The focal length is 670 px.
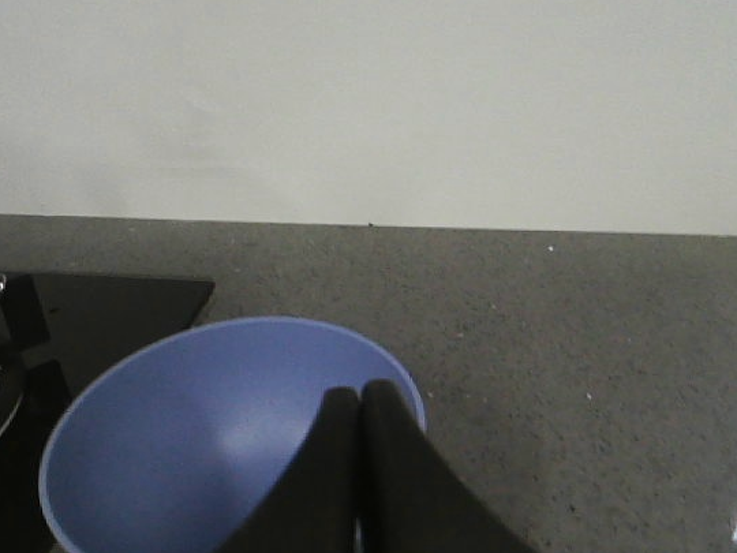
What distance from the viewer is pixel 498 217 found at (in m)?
0.561

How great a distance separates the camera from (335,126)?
1.751 ft

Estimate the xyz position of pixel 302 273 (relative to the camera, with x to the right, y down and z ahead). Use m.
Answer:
(-0.050, -0.002, 0.503)

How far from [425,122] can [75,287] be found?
0.290 metres

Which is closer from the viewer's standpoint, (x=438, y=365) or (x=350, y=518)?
(x=350, y=518)

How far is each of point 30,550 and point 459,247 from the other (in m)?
0.344

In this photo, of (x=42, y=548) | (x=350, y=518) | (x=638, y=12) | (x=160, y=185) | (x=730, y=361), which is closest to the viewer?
(x=350, y=518)

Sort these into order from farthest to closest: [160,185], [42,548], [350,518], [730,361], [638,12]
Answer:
1. [160,185]
2. [638,12]
3. [730,361]
4. [42,548]
5. [350,518]

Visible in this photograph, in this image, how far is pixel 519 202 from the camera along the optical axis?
0.552 metres

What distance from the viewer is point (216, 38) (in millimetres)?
507

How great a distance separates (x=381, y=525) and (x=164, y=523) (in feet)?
0.833

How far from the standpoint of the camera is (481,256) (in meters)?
0.513

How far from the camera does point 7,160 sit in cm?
58.8

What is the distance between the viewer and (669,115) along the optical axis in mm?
497

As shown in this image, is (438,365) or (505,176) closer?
(438,365)

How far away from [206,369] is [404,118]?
281 millimetres

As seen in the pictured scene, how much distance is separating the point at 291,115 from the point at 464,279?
0.629 feet

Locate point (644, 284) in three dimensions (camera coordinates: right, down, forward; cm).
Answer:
(19.4, 0.6, 47.4)

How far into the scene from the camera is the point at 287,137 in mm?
544

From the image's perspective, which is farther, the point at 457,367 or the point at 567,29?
the point at 567,29

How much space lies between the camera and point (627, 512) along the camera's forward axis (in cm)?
31.7

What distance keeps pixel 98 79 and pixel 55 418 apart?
11.37 inches

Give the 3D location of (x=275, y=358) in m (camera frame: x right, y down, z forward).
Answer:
(-0.046, 0.040, 0.332)
